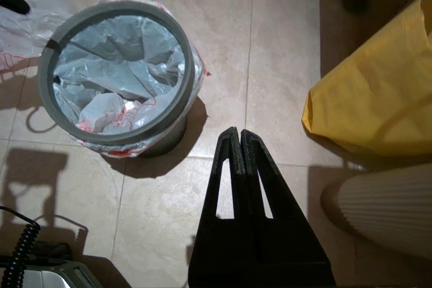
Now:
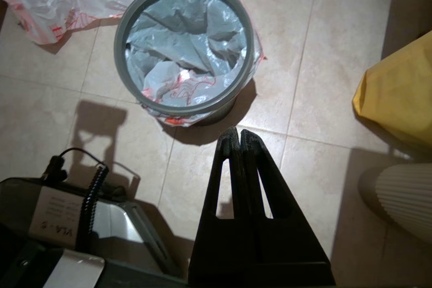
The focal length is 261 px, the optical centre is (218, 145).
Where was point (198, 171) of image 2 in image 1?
[153, 212]
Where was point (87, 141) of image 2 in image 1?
[20, 195]
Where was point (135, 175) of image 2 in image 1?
[81, 227]
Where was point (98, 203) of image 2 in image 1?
[26, 272]
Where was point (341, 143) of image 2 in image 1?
[298, 163]
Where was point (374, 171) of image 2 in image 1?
[334, 186]
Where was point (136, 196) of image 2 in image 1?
[84, 252]
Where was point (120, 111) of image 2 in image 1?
[59, 156]
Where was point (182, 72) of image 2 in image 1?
[126, 104]
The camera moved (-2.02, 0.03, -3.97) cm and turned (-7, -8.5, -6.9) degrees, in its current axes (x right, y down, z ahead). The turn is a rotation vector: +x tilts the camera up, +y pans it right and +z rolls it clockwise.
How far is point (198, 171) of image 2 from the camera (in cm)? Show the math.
Same point in image 1: (153, 212)
Lens distortion: small
Without the rotation = (153, 212) rotated by (7, 8.5, 6.9) degrees = (189, 172)
Disparity in x = 189 - 198 = -9 px, too small to triangulate
Depth by eye ~ 73.1 cm
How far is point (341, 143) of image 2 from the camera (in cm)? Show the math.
Same point in image 1: (298, 163)
Lens distortion: small
Without the rotation = (298, 163) rotated by (7, 8.5, 6.9) degrees = (341, 144)
Disparity in y = 144 - 143 = 1 px, too small to triangulate
Depth by eye ~ 70.6 cm
